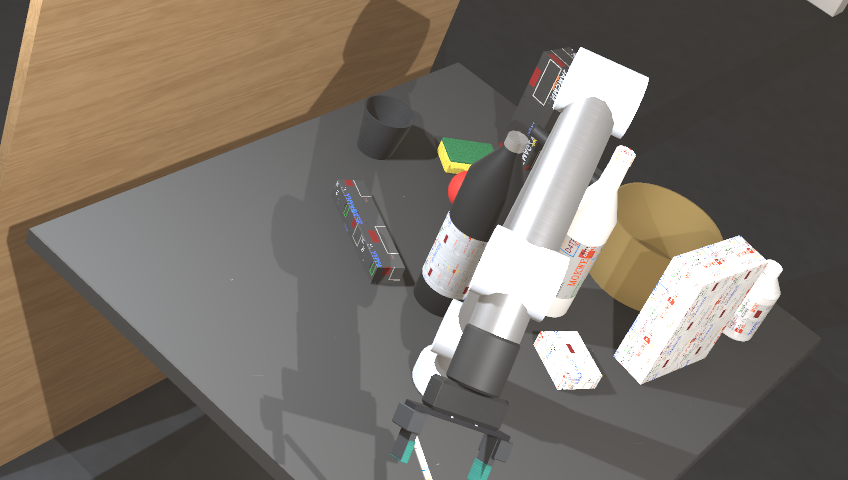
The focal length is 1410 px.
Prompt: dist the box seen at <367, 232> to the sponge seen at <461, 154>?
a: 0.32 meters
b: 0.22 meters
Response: a: 0.32 meters

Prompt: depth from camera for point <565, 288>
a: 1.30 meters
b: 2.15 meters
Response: b: 2.15 meters

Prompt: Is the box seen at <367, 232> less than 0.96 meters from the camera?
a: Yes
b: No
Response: b: No

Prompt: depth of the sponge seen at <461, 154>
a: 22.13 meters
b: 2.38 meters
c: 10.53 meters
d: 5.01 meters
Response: b: 2.38 meters

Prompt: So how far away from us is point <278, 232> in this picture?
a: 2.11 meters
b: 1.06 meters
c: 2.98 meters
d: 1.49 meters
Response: a: 2.11 meters

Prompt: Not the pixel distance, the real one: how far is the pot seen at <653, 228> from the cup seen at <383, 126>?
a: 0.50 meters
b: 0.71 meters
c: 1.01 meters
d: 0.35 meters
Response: a: 0.50 meters

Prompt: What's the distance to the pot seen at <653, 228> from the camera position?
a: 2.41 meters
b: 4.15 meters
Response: a: 2.41 meters

